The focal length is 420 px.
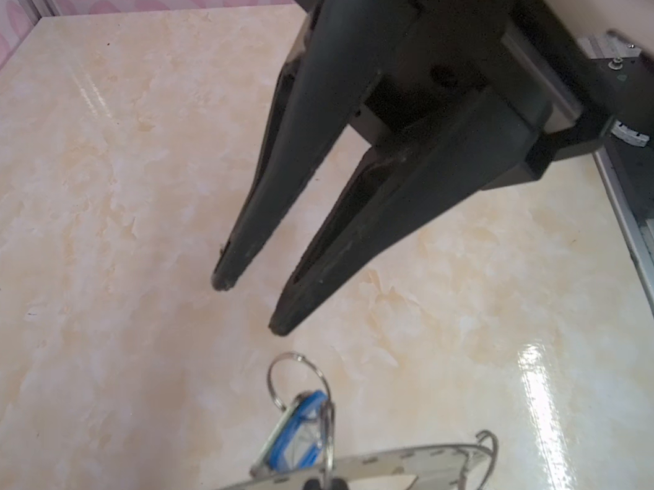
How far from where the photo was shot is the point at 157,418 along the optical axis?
0.29 meters

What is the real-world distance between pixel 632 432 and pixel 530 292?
0.10m

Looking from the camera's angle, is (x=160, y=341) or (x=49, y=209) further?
(x=49, y=209)

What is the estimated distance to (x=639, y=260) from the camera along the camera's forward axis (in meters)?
0.33

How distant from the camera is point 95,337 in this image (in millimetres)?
331

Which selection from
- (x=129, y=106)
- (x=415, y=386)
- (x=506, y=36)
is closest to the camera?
(x=506, y=36)

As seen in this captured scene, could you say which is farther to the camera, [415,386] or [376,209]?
[415,386]

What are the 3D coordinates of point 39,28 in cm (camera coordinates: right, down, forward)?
(-42.3, -29.6, 62.2)

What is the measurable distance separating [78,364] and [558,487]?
0.34 m

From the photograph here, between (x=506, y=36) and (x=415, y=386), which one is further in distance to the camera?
(x=415, y=386)

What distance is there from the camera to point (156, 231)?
38.6 centimetres

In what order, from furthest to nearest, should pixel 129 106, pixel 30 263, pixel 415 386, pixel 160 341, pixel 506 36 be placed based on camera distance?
pixel 129 106
pixel 30 263
pixel 160 341
pixel 415 386
pixel 506 36

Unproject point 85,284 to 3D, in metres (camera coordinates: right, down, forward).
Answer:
(-0.210, 0.033, 0.359)

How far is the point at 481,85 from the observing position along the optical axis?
0.10m

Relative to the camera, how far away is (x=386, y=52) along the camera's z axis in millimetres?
98

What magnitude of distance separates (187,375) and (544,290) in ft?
0.92

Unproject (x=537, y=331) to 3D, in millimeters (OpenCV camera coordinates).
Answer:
(154, 60, 305)

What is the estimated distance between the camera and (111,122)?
1.582 feet

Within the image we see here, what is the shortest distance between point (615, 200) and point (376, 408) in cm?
27.1

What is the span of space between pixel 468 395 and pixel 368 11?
254 mm

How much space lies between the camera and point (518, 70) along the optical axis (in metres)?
0.10

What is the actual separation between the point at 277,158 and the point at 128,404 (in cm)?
26.9

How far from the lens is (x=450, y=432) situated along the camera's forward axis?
270 millimetres
